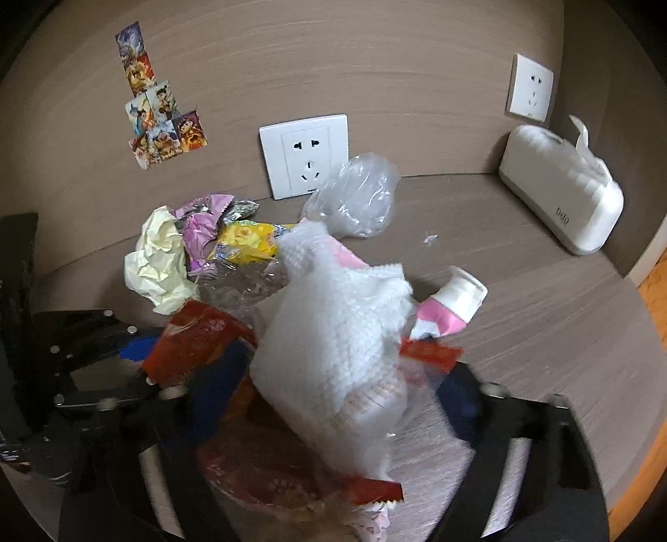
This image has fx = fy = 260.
Prompt: What is the depth value of the spot at pixel column 221, row 139? A rough figure will do. Don't use digits.
Response: Twenty centimetres

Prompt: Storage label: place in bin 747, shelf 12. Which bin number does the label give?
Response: The label gives bin 747.

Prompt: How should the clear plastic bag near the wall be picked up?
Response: Pinch a loose fold gently.

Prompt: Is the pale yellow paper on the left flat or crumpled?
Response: The pale yellow paper is crumpled.

Prompt: Which is farther from the spot the photo was taken from, the pink-and-white tube at column 449, row 303 or the spot at pixel column 463, row 161?
Response: The spot at pixel column 463, row 161

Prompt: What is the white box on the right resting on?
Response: It is resting on the grey wood-grain surface.

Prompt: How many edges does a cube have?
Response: Twelve edges

